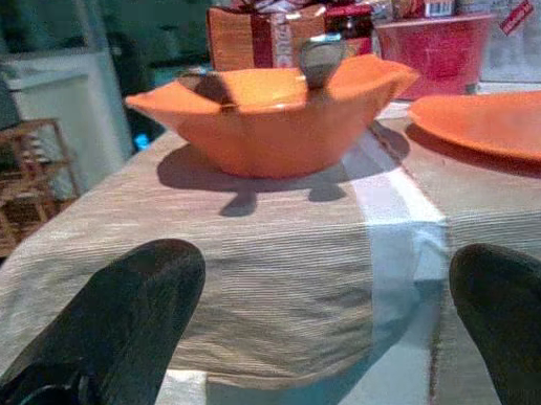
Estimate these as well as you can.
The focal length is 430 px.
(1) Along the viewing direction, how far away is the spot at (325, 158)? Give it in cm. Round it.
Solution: about 28 cm
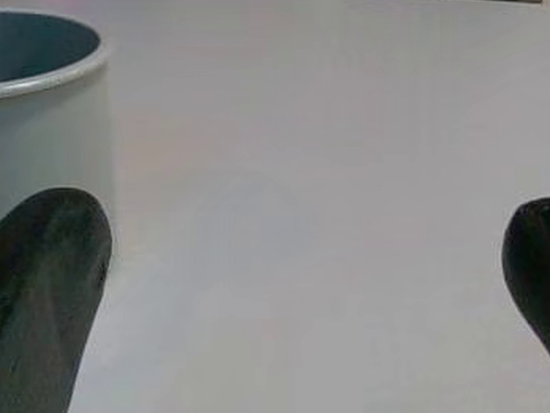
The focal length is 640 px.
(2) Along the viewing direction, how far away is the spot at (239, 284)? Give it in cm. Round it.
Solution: about 22 cm
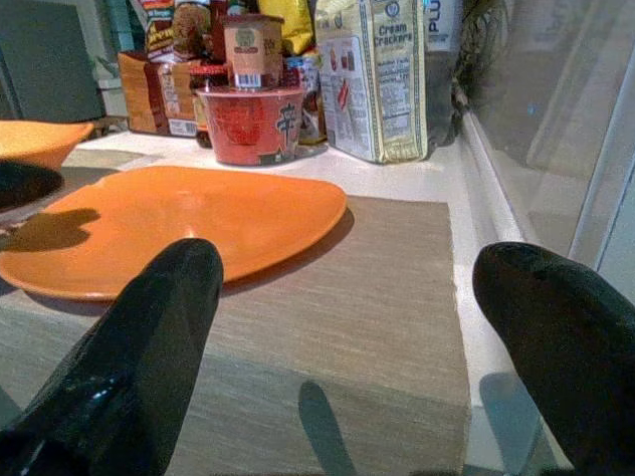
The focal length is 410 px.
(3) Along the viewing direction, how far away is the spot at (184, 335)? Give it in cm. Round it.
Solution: about 8 cm
